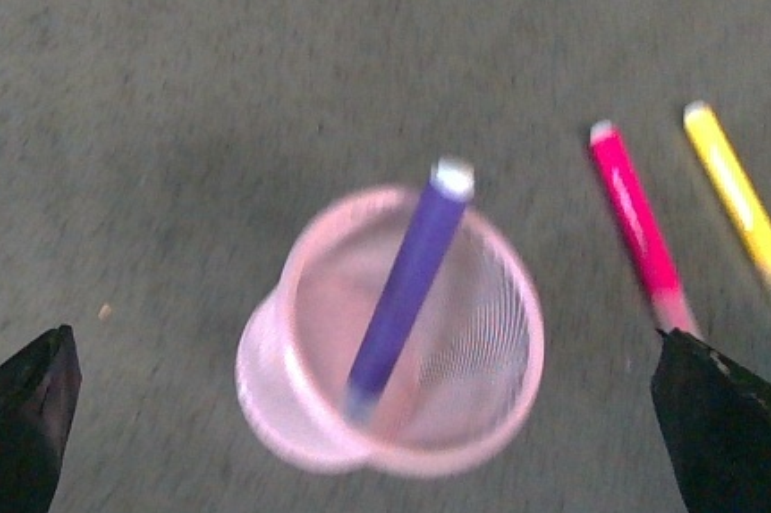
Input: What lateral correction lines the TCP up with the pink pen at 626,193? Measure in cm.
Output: right 17.3 centimetres
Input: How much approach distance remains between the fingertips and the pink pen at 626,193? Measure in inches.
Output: approximately 10.4 inches
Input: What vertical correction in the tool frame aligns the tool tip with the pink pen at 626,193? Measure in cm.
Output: down 11.8 centimetres
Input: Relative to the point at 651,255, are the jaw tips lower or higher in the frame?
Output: lower
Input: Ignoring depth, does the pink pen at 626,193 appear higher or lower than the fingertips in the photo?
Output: higher
